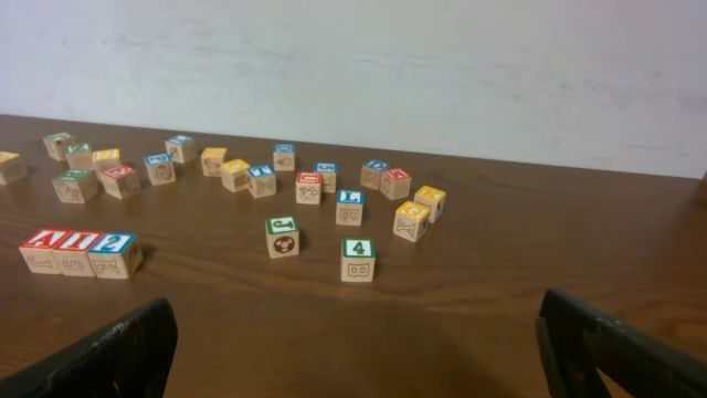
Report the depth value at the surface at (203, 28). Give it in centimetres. The camera is 54.7 centimetres from the surface at (203, 28).
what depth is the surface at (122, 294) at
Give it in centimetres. About 31.1 centimetres.
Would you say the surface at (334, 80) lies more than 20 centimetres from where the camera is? yes
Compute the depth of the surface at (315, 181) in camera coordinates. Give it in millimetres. It's roughly 445 millimetres from the lens.
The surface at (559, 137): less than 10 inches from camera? no
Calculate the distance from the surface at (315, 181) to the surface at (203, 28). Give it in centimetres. Roughly 31.9 centimetres.
